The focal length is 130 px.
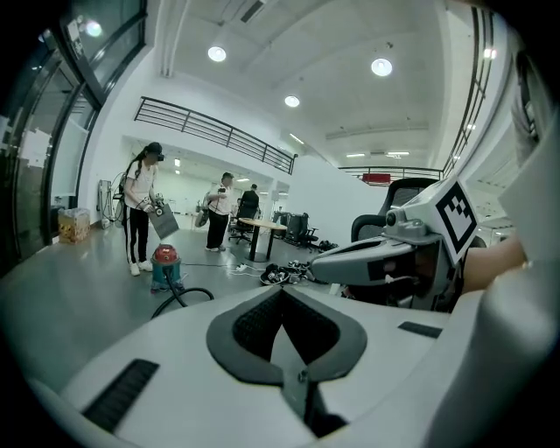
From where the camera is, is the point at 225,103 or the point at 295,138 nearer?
the point at 225,103

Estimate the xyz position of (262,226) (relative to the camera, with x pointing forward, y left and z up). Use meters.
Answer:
(2.260, 0.302, -0.071)

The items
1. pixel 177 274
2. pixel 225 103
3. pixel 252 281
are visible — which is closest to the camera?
pixel 177 274

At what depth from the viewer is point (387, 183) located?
448.6 cm

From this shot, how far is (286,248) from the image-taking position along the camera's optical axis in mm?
4039

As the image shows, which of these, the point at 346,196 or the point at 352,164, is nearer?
the point at 346,196

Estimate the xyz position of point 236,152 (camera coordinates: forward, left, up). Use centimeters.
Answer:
(424.5, 151.5, 246.0)

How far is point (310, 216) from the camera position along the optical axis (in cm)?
494.7

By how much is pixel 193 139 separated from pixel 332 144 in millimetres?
7817

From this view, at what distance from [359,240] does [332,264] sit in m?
0.470

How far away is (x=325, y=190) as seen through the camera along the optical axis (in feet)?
15.046

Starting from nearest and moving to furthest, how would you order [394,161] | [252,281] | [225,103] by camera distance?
[252,281]
[225,103]
[394,161]

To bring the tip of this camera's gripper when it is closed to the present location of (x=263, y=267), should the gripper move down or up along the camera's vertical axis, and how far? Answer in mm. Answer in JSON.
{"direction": "down", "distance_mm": 779}

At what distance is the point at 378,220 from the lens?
1.400 feet

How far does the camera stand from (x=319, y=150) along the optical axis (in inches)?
286.68

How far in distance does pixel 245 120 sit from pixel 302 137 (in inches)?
129.15

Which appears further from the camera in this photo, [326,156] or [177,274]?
[326,156]

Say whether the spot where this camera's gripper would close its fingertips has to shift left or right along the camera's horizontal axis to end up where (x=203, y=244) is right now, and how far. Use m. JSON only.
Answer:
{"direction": "left", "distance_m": 1.786}

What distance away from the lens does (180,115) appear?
2.837 metres

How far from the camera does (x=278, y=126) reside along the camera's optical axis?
212.71 inches

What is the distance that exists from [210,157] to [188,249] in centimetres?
311.0

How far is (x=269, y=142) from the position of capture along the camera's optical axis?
17.111ft

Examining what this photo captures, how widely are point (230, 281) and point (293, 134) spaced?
7.005 metres

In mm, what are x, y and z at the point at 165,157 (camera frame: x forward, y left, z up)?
(3883, 4416, 2531)

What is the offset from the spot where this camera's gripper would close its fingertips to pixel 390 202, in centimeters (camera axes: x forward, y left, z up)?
(32.8, -43.9, 13.2)

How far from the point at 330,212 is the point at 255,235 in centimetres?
299.8

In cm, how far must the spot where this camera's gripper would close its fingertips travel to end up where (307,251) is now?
413.8
